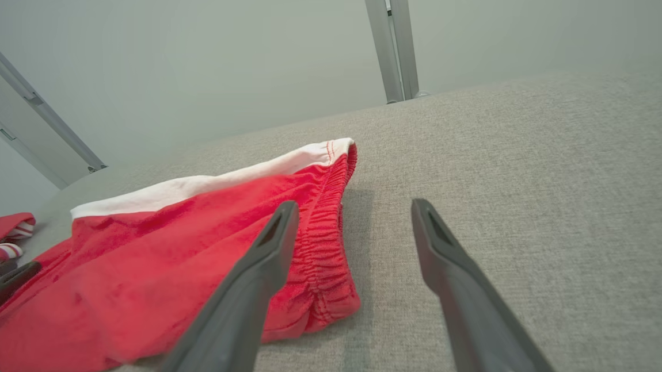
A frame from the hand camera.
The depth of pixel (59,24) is 0.661 m.
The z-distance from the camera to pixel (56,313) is 0.196 m.
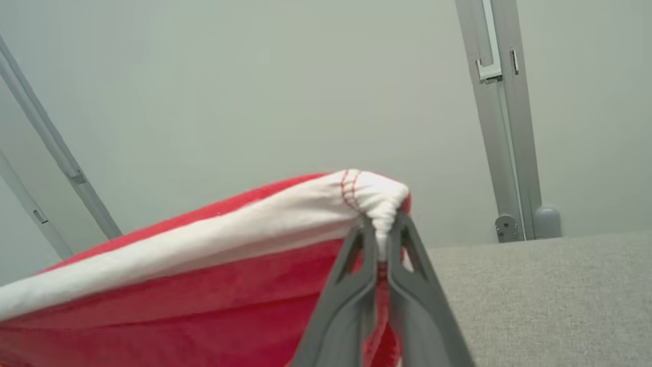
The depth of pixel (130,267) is 0.152 m.
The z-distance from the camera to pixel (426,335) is 0.065 m.
